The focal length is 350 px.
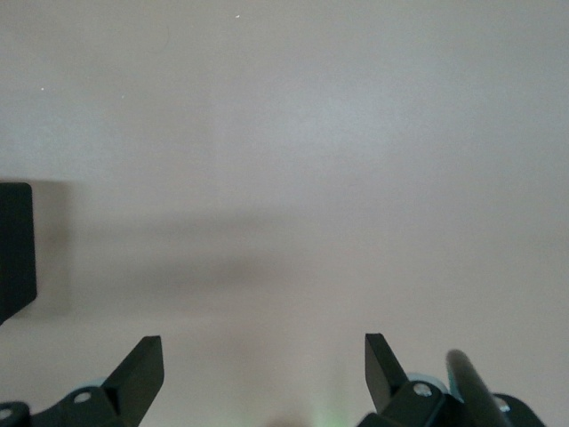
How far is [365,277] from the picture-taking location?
2.120 ft

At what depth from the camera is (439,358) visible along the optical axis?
2.201ft

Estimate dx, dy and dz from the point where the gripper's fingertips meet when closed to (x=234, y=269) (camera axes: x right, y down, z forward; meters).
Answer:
(-0.087, 0.043, 0.479)

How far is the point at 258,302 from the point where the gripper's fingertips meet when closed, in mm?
502

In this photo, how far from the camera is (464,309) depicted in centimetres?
65.6

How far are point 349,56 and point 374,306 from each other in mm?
455

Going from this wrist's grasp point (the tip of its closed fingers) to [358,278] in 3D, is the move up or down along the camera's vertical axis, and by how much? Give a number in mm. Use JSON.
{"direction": "down", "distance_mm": 60}

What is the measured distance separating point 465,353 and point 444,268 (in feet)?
0.598

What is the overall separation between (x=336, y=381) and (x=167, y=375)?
33.4 centimetres

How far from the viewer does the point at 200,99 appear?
59.6 cm

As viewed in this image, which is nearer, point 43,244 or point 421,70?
point 421,70

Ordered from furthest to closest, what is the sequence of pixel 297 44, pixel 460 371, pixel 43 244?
pixel 43 244
pixel 297 44
pixel 460 371

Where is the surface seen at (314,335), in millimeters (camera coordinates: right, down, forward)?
(53, 233, 663)

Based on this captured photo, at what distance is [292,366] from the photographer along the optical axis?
26.49 inches

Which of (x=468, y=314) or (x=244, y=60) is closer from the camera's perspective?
(x=244, y=60)

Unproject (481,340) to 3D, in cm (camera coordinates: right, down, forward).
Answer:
(38.0, 24.5, 66.6)

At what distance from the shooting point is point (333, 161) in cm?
61.3

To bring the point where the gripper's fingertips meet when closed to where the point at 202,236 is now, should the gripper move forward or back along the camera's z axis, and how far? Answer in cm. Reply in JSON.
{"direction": "forward", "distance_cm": 46.9}

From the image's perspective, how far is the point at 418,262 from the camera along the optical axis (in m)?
0.642

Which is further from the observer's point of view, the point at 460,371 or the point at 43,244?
the point at 43,244

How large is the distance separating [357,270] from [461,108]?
0.343 meters

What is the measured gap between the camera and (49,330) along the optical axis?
65.9 cm

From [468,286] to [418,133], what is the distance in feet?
1.000

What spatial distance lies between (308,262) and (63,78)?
1.770 ft

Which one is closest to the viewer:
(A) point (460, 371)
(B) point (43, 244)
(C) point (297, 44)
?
(A) point (460, 371)

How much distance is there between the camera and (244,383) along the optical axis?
678 mm

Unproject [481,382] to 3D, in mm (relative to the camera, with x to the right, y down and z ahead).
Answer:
(61, 52, 107)
